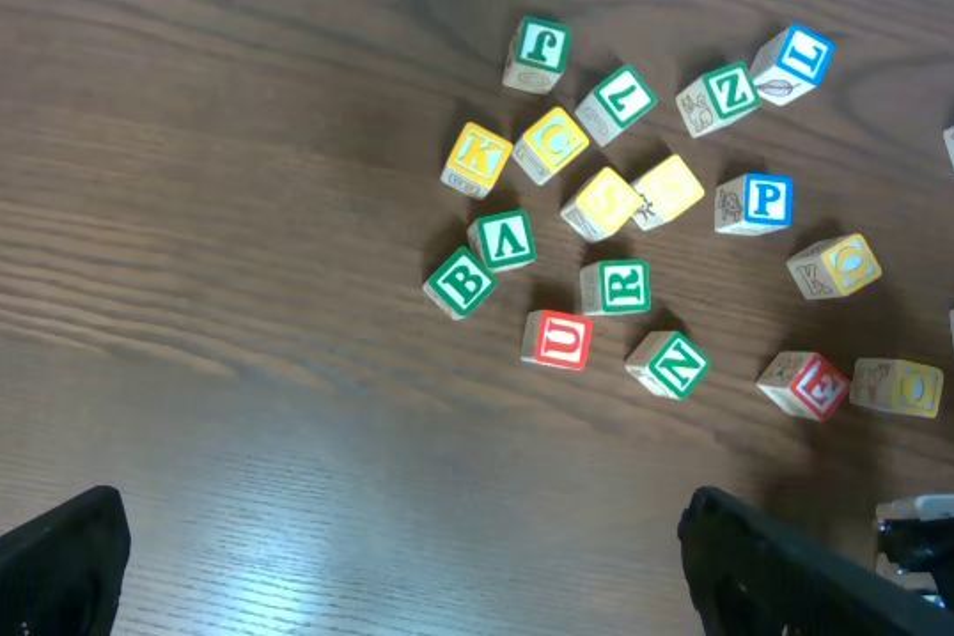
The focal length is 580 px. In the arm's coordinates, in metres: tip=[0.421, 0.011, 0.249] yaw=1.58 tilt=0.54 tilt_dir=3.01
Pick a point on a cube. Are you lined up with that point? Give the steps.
Cube: at (559, 332)
Spot straight below the gripper: (363, 407)
Error right in the image: about 0.109 m
Error up in the image: about 0.045 m
Image right, in the arm's axes = (cos(yaw), sin(yaw)) = (cos(1.58), sin(1.58)) = (-0.009, 1.000)
Image up, in the arm's axes = (-sin(yaw), cos(yaw)) = (-1.000, -0.009)
Move = error right * image right + error up * image up = 0.109 * (-0.009, 1.000) + 0.045 * (-1.000, -0.009) = (-0.046, 0.109) m
Target = tip + move = (0.421, 0.011) + (-0.046, 0.109) = (0.375, 0.120) m
Length of the move = sqrt((-0.046)^2 + 0.109^2) = 0.118 m
Lined up (within 0.02 m)? 0.118 >= 0.02, so no
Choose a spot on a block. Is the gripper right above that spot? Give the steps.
Block: at (795, 57)
Spot straight below the gripper: (363, 407)
Error right in the image: about 0.258 m
Error up in the image: about 0.213 m
Image right, in the arm's axes = (cos(yaw), sin(yaw)) = (cos(1.58), sin(1.58)) = (-0.009, 1.000)
Image up, in the arm's axes = (-sin(yaw), cos(yaw)) = (-1.000, -0.009)
Move = error right * image right + error up * image up = 0.258 * (-0.009, 1.000) + 0.213 * (-1.000, -0.009) = (-0.215, 0.256) m
Target = tip + move = (0.421, 0.011) + (-0.215, 0.256) = (0.206, 0.267) m
Length of the move = sqrt((-0.215)^2 + 0.256^2) = 0.334 m
Lined up (within 0.02 m)? 0.334 >= 0.02, so no
